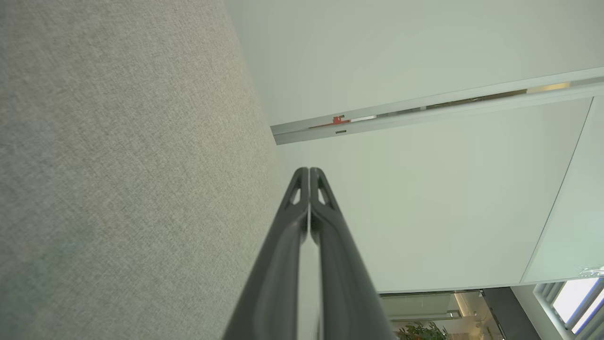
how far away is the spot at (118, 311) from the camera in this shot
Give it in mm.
Approximately 136 mm
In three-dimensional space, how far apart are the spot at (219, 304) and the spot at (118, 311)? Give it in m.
Approximately 0.102 m
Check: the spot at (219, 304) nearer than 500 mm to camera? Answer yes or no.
Yes
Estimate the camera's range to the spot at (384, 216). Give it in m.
Approximately 0.929 m
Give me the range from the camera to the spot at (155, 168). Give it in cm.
Approximately 17.2 cm
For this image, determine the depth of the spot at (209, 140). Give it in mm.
Approximately 238 mm
